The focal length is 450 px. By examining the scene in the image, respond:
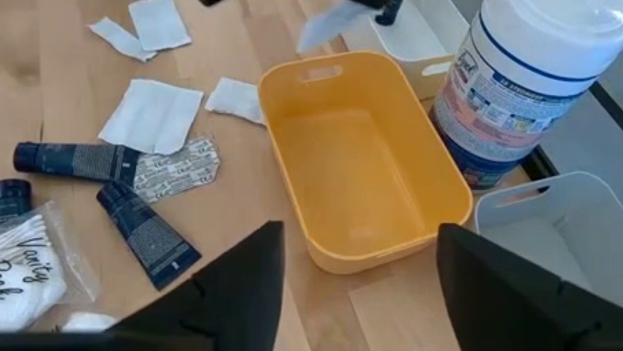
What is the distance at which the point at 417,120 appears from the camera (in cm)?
42.2

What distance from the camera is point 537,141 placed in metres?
0.387

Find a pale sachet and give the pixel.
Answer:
(330, 21)

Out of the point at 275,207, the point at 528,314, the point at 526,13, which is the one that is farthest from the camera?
the point at 275,207

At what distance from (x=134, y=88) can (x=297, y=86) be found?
0.602 feet

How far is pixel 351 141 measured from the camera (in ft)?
1.580

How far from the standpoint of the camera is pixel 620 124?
1.699m

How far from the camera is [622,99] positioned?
69.53 inches

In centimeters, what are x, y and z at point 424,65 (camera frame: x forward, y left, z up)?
(46.0, -11.8, 11.5)

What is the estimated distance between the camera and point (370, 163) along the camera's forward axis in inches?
18.50

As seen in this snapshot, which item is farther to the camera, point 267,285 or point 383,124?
point 383,124

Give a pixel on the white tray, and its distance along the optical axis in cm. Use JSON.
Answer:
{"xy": [436, 18], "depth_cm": 56.8}

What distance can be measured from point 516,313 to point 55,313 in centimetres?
38.9

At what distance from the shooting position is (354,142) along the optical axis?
481 mm

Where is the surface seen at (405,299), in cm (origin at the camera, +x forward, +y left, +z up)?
(40.5, -8.5, -11.2)

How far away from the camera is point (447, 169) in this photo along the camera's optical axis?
391 millimetres

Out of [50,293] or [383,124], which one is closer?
[50,293]

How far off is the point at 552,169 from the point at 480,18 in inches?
8.55
